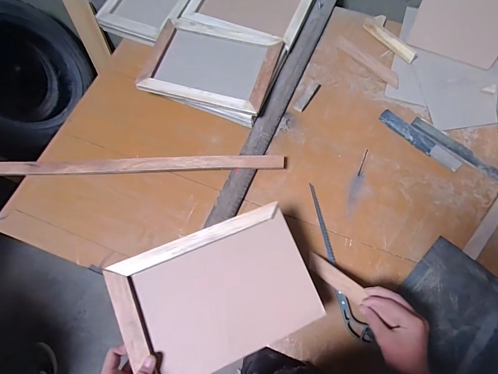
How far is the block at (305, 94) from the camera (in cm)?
67.8
